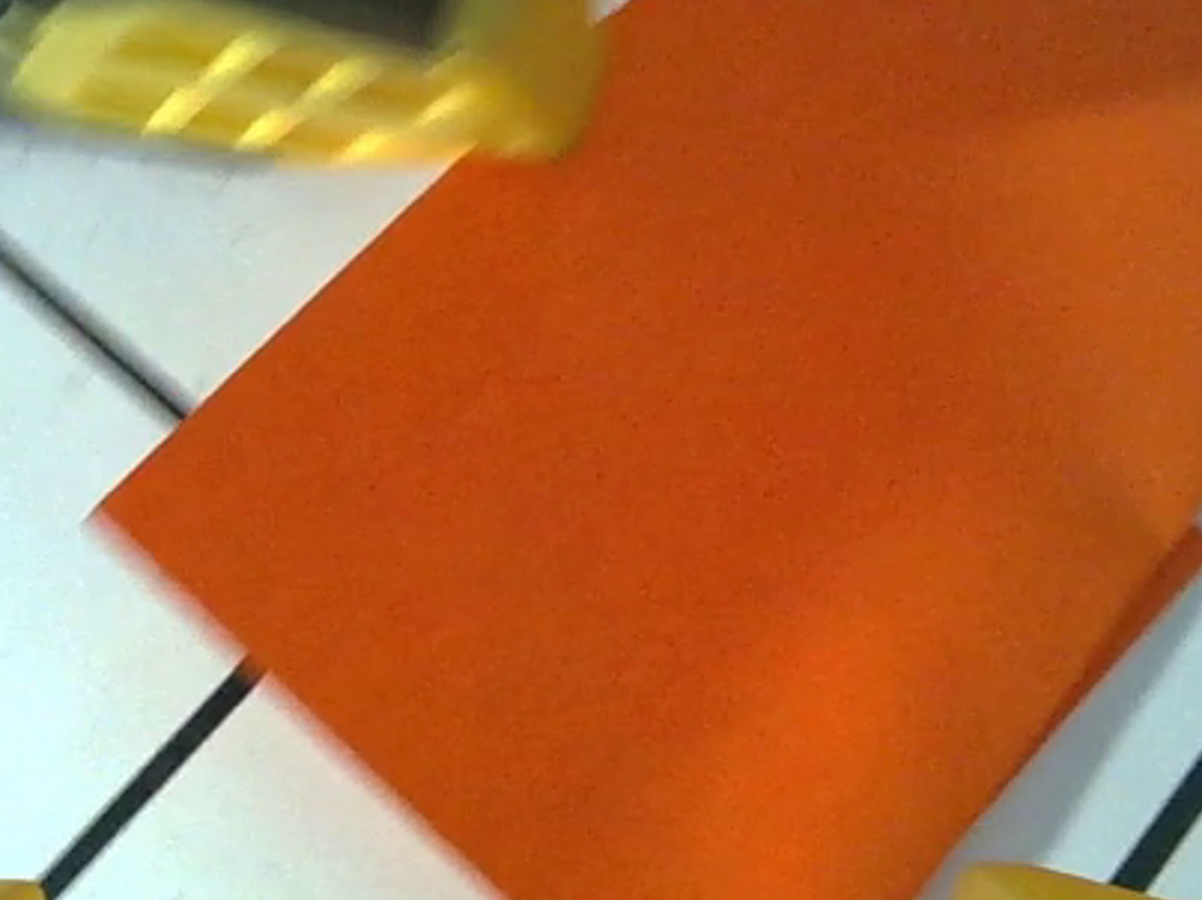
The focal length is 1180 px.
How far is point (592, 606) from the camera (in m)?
0.146
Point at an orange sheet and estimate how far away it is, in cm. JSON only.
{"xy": [693, 505], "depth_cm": 14.9}
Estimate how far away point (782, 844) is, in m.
0.138
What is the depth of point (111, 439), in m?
0.174
